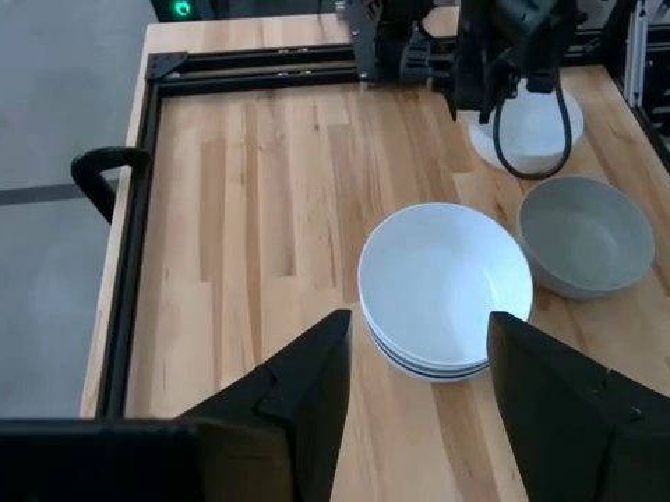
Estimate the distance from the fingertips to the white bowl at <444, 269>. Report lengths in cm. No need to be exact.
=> 31
